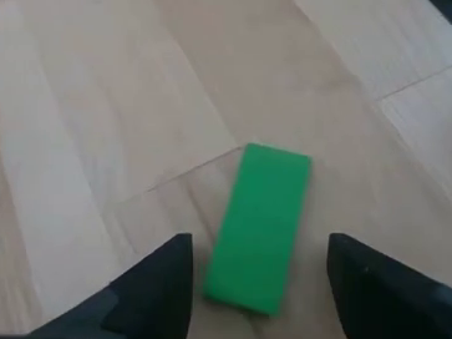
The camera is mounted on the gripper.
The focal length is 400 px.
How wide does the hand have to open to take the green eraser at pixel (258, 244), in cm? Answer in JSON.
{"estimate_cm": 2.0}
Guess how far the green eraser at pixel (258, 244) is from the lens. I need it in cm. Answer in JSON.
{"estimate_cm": 10.6}
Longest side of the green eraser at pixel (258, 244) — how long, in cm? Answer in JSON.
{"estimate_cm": 4.5}
